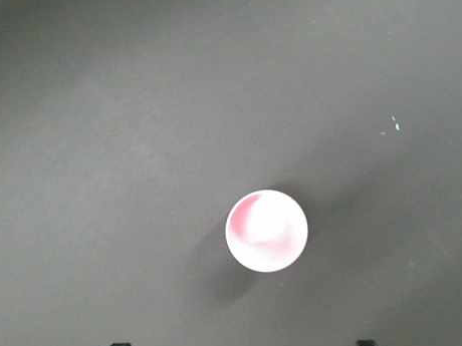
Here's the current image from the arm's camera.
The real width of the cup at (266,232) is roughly 0.078 meters.
